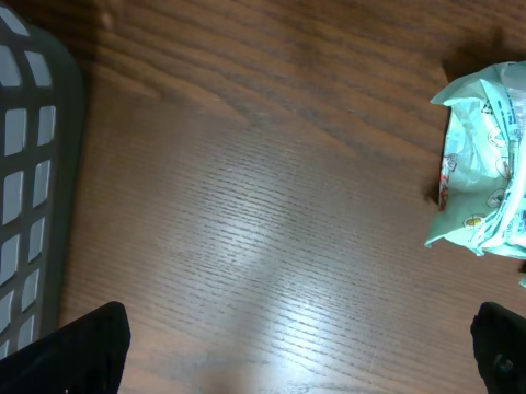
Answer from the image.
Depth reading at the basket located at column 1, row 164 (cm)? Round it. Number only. 16
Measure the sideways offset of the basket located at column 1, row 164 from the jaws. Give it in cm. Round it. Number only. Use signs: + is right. -14
